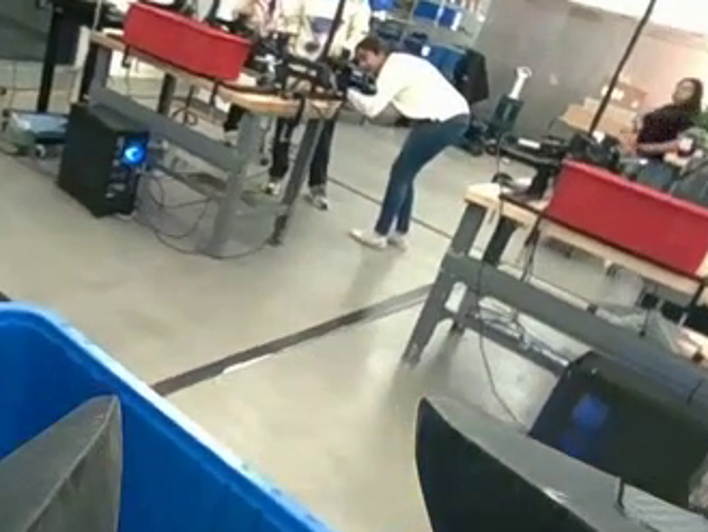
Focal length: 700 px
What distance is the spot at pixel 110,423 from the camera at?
Depth: 8.8 cm.
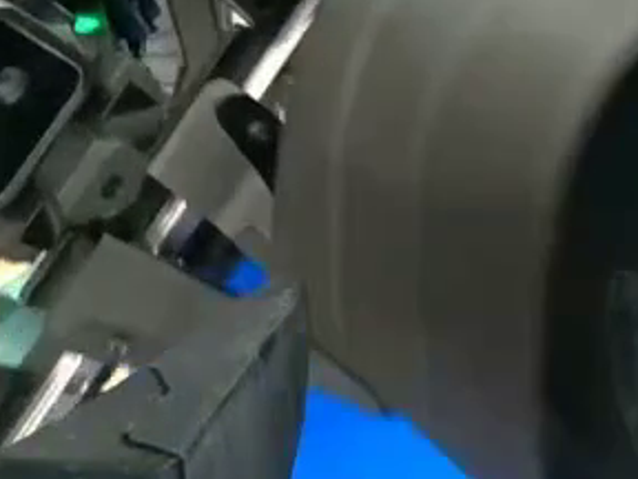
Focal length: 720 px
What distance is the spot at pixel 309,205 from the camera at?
Depth: 13.5 cm.
